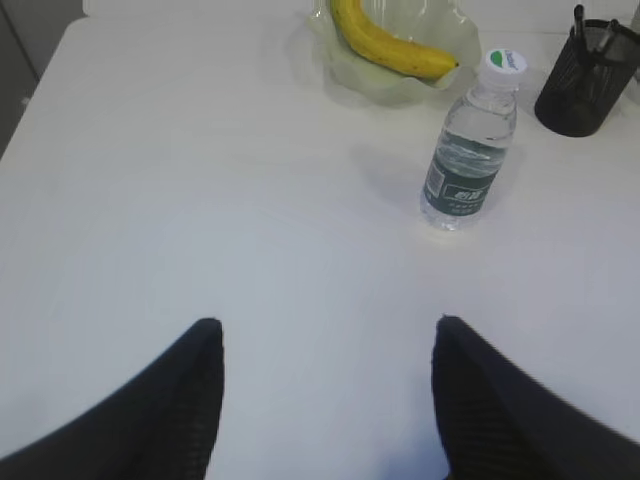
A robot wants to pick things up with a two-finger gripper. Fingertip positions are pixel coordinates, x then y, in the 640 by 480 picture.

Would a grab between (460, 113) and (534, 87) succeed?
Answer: Yes

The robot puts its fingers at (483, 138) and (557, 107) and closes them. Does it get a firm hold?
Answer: No

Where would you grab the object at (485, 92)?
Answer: [[459, 67], [522, 123]]

